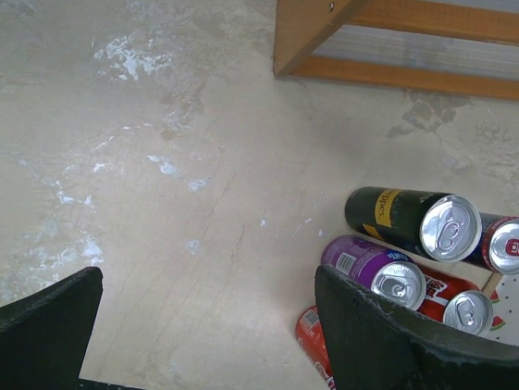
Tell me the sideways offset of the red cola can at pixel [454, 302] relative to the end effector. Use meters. 0.221 m right.
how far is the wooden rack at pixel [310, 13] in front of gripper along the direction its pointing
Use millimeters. Approximately 230 mm.
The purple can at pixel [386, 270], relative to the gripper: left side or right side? Right.
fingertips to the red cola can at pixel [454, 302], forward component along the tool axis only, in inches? Approximately 3.1 in.
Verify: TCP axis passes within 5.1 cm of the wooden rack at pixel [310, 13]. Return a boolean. False
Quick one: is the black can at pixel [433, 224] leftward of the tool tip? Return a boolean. False
